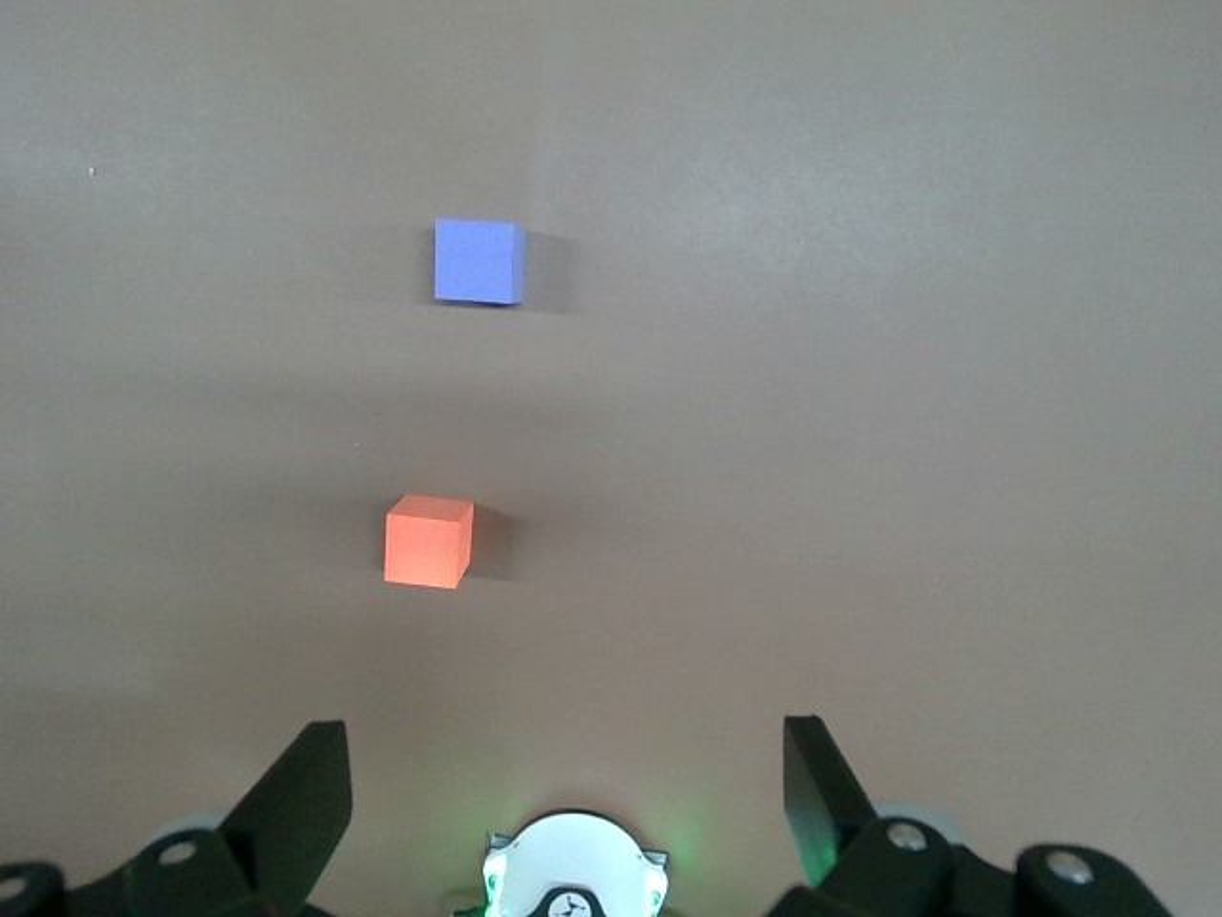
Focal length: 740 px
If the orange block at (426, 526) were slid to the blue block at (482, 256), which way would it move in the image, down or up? up
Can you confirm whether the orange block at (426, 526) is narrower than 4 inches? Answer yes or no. yes
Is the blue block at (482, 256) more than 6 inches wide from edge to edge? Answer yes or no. no
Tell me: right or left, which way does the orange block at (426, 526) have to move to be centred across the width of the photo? right
